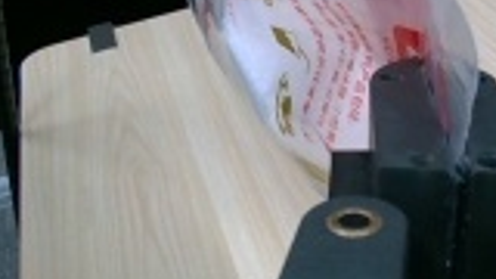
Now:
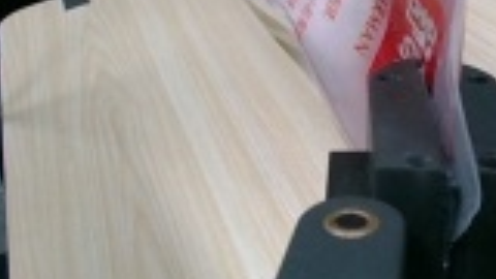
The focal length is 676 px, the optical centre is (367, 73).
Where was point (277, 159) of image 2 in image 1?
hidden
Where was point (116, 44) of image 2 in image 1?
[143, 96]
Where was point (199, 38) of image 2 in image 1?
[230, 98]
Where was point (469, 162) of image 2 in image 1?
on the gripper
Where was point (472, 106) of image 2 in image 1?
on the gripper
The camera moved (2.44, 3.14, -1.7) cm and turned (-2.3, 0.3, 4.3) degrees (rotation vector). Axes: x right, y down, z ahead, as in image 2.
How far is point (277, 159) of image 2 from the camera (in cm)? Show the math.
Same point in image 1: hidden, so can't triangulate
Depth ≈ 37.6 cm
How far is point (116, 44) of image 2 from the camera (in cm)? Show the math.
Same point in image 1: (143, 96)
Lens distortion: small
With the camera's turn undone = (143, 96) rotated by (2.3, -0.3, -4.3) degrees = (141, 86)
Disparity in y = 86 − 44 = 42 px
Pixels from centre = 86 − 73 = 13 px
Depth = (focal length × move down − pixels from centre × move ahead) ÷ disparity = (676 × 3.14 − 13 × (-1.7)) ÷ 42 = (2122.64 − (-22.1)) ÷ 42 = 2144.74 ÷ 42 = 51.1 cm
